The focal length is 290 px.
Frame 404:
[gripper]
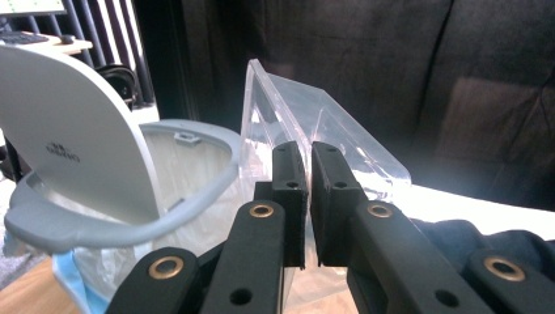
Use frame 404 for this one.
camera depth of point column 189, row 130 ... 35.0 centimeters.
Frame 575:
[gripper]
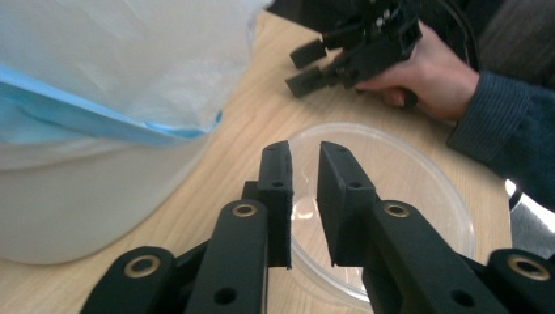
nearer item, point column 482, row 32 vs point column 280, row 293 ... Point column 280, row 293.
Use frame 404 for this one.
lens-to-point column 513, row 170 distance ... 118.7 centimeters.
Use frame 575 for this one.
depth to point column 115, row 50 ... 9.0 centimeters.
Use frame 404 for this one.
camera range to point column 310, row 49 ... 128.2 centimeters.
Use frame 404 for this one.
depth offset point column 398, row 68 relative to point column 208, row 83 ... -42.3 centimeters.
